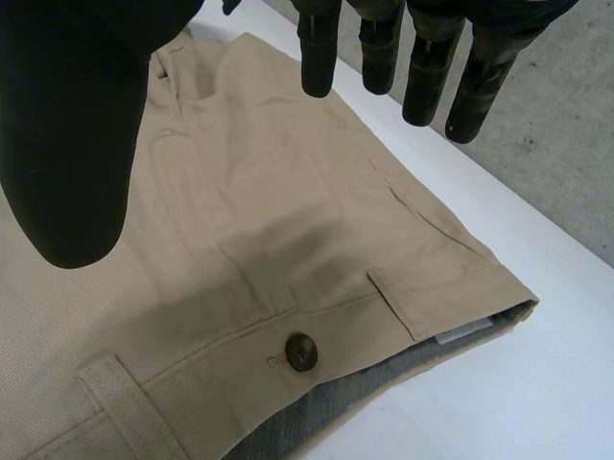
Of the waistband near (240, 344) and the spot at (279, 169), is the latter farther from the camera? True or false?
True.
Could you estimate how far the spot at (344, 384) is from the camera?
197 mm.
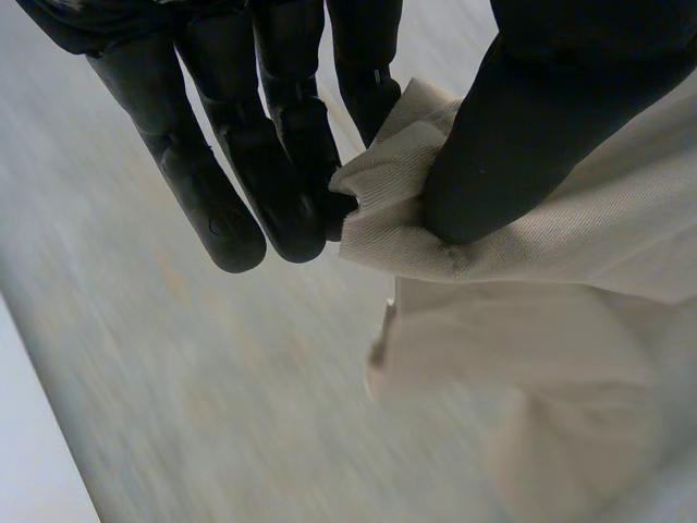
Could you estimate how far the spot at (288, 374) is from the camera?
589 mm.
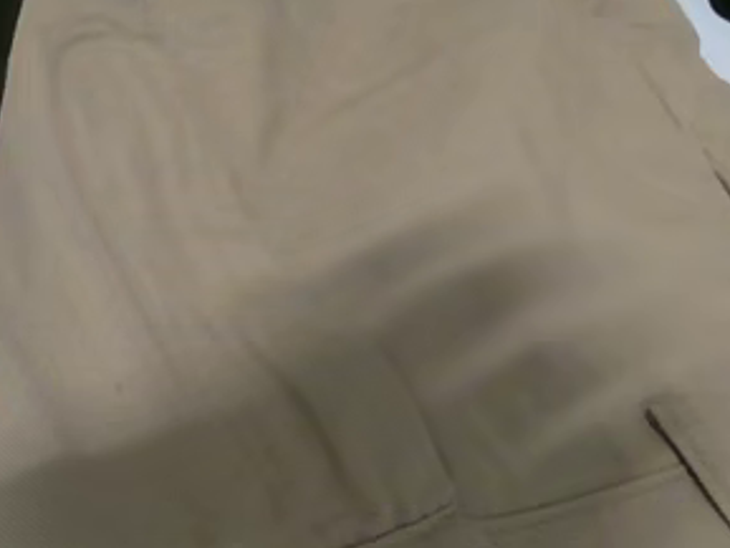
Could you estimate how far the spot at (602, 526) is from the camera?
201 mm.
